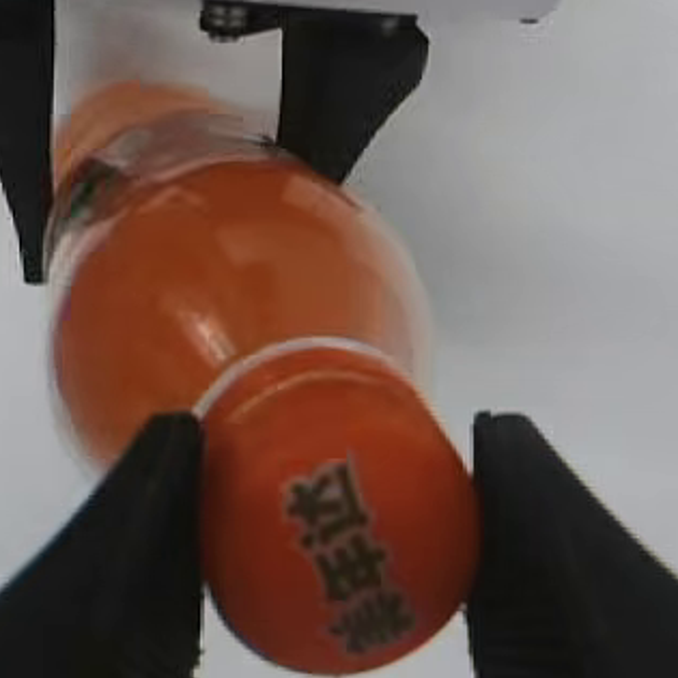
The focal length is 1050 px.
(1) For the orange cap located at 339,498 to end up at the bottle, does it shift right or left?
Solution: Left.
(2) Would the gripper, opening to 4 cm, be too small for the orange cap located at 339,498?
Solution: No.
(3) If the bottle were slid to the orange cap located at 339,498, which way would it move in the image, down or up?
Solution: Down.
